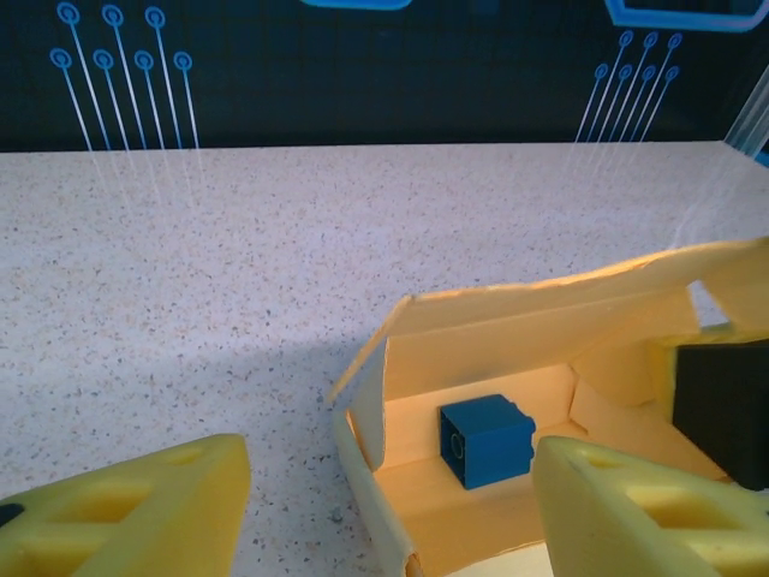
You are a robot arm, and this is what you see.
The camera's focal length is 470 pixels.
If the blue cube near (487, 447) slid into the dark block near (722, 379), which way would the dark block near (722, 379) get knocked from the camera's view, left or right?

Right.

Would a person facing the camera see the blue cube near (487, 447) to the left of the dark block near (722, 379)?

No.

